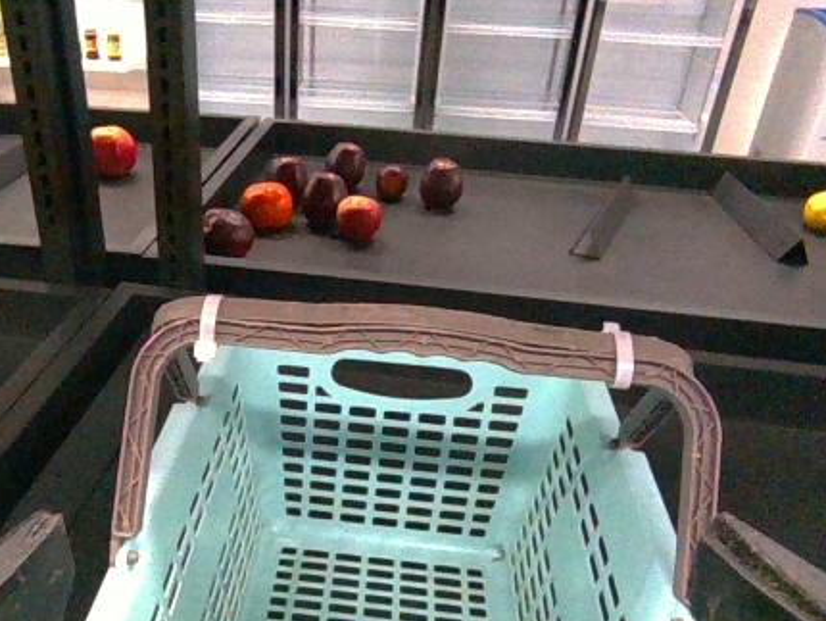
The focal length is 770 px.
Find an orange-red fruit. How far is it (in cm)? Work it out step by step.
Pixel: (266, 202)
Endpoints: (241, 205), (292, 205)
Span in the image = 292 - 241 = 51 px
Actual span ≈ 8.8 cm
Distance from the camera = focal length * actual span / span in the image = 770 * 8.8 / 51 = 132.9 cm
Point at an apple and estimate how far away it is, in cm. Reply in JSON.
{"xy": [360, 216], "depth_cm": 125.7}
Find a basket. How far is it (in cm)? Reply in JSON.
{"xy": [390, 604], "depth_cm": 60.0}
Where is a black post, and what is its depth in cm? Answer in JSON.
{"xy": [168, 72], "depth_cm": 80.5}
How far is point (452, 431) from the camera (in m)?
0.601
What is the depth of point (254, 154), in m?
1.527
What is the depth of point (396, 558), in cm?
64.1
